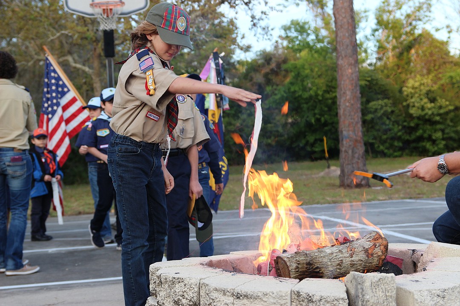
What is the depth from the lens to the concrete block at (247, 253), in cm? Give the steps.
Edge pixels: (229, 253), (261, 252)
True span across the line of sight ≈ 24.1 cm
Span in pixels = √((261 − 229)² + (253 − 252)²) = 32 px
Focal length ≈ 470 px
Depth = focal length × true span ÷ span in pixels = 470 × 24.1 ÷ 32 = 354.0 cm
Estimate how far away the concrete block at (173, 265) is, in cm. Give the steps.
Edge pixels: (151, 295), (207, 258)
True span across the line of sight ≈ 42.3 cm
Span in pixels = √((207 − 151)² + (295 − 258)²) = 67 px
Depth = focal length × true span ÷ span in pixels = 470 × 42.3 ÷ 67 = 296.7 cm
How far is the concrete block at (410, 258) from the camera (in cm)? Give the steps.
Edge pixels: (388, 245), (428, 245)
True span across the line of sight ≈ 28.9 cm
Span in pixels = 428 − 388 = 40 px
Depth = focal length × true span ÷ span in pixels = 470 × 28.9 ÷ 40 = 339.6 cm
